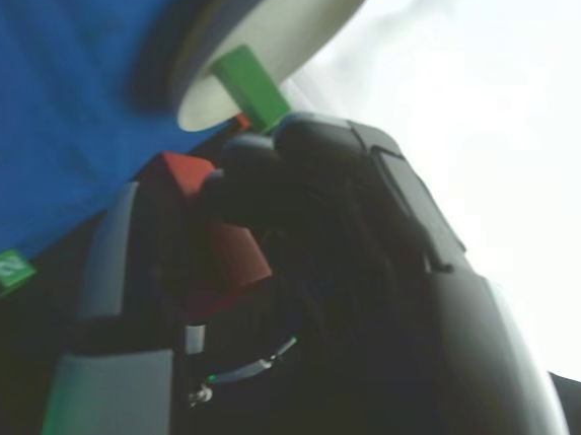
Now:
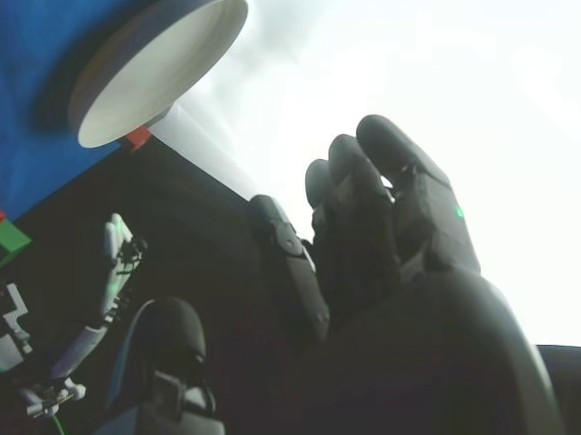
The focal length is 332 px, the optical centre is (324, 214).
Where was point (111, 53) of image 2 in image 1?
[220, 17]
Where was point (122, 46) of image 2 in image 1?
[235, 7]
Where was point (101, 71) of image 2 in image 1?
[207, 42]
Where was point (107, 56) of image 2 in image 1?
[216, 21]
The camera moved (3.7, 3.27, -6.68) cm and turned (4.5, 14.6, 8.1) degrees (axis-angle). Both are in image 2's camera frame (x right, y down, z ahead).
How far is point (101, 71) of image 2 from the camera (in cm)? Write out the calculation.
Same point in image 1: (207, 42)
Lens distortion: small
Corrected for the turn = (207, 42) rotated by (-4.5, -14.6, -8.1) degrees = (82, 78)
Parallax in x = 82 − 101 = -19 px
Pixels from centre = 82 − 324 = -242 px
Depth = (focal length × move right − pixels from centre × move ahead) / parallax = (332 × 3.7 − (-242) × (-6.68)) / (-19) = (1228.4 − 1616.56) / (-19) = -388.16 / (-19) = 20.4 cm
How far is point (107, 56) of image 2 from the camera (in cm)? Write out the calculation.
Same point in image 1: (216, 21)
Lens distortion: small
Corrected for the turn = (216, 21) rotated by (-4.5, -14.6, -8.1) degrees = (91, 56)
Parallax in x = 91 − 107 = -16 px
Pixels from centre = 91 − 324 = -233 px
Depth = (focal length × move right − pixels from centre × move ahead) / parallax = (332 × 3.7 − (-233) × (-6.68)) / (-16) = (1228.4 − 1556.44) / (-16) = -328.04 / (-16) = 20.5 cm
